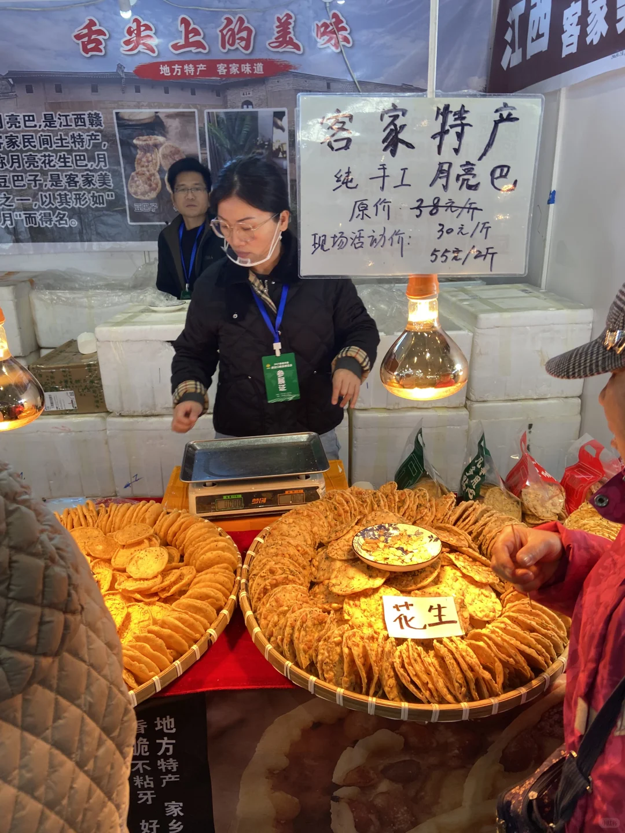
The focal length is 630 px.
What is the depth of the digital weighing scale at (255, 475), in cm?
152.2
